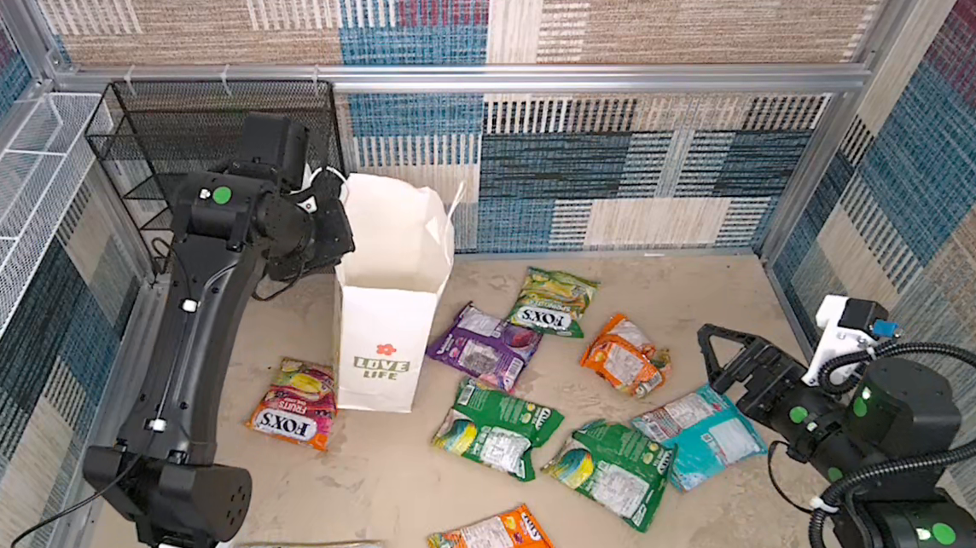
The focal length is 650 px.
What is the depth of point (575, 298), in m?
1.137
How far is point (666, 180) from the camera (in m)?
1.174
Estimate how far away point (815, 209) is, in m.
1.147
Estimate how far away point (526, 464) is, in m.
0.950
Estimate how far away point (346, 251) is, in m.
0.701
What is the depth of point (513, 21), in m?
0.930
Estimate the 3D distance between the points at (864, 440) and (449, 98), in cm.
75.8
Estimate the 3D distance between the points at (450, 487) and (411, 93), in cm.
61.1
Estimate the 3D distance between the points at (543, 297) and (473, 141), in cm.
29.5
